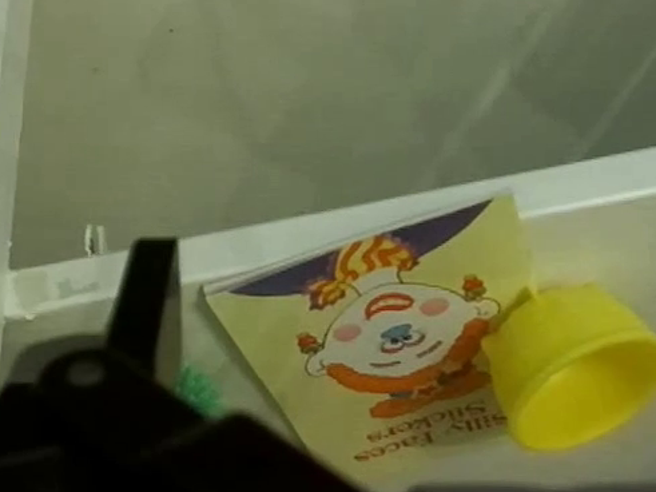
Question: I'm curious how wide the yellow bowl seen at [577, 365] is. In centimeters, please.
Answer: 5.5 cm.

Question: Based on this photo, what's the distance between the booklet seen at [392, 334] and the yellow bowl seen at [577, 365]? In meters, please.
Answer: 0.063 m.

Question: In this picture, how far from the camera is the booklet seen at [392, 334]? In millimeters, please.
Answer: 344 mm.

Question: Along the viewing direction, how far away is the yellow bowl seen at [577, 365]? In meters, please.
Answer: 0.332 m.

